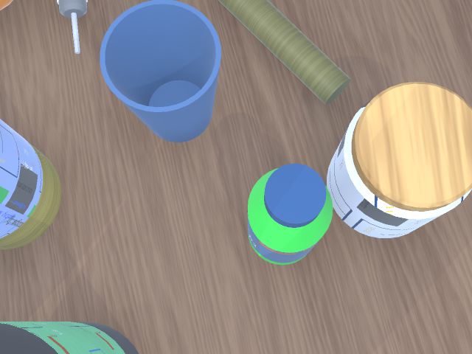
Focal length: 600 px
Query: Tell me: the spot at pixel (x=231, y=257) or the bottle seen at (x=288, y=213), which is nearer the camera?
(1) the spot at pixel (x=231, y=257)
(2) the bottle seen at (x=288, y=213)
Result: 2
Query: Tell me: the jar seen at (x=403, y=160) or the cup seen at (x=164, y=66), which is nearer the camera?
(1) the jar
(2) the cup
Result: 1
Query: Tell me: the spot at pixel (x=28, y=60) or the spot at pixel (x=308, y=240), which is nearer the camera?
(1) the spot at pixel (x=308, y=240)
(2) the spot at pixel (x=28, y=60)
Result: 1
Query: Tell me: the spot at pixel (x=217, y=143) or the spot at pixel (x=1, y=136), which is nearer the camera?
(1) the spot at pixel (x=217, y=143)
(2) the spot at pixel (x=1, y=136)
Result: 2
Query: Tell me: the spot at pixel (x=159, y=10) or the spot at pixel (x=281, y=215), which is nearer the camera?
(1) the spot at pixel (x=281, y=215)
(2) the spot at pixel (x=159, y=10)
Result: 1
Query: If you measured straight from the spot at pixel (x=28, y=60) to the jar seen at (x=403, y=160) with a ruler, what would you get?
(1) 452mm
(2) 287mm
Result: 2
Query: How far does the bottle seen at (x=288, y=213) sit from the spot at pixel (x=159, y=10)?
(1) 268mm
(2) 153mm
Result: 2
